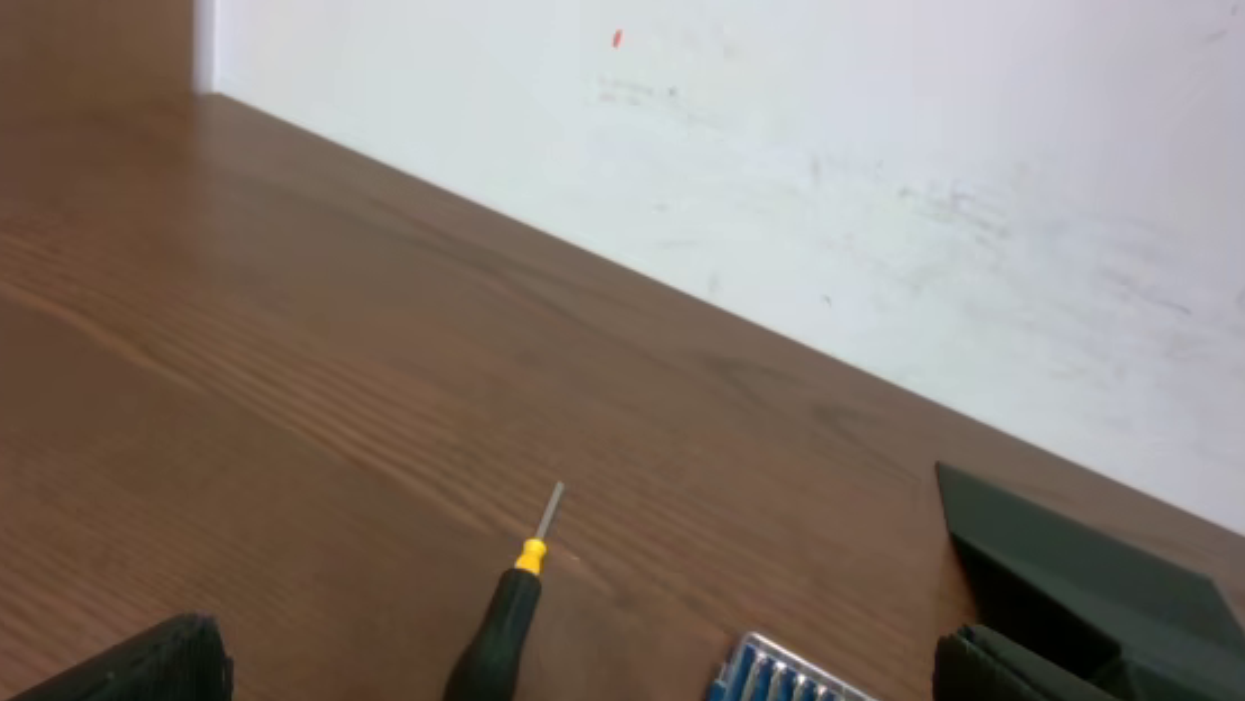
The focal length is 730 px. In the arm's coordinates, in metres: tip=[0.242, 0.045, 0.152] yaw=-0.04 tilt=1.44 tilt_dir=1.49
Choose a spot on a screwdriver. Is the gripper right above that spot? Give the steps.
Screwdriver: at (486, 668)
Where the gripper would land: below the picture
Gap right in the picture ≈ 0.009 m
Gap up in the picture ≈ 0.101 m
Picture right, in the arm's axes = (cos(yaw), sin(yaw)) = (cos(-0.04), sin(-0.04)) = (0.999, -0.040)
Picture up, in the arm's axes = (-sin(yaw), cos(yaw)) = (0.040, 0.999)
Move = gap right · picture right + gap up · picture up = 0.009 · (0.999, -0.040) + 0.101 · (0.040, 0.999) = (0.013, 0.101) m
Goal = tip + move = (0.242, 0.045) + (0.013, 0.101) = (0.255, 0.146) m
Length of the move = √(0.013² + 0.101²) = 0.102 m
Lined up (within 0.02 m)? 0.102 ≥ 0.02, so no
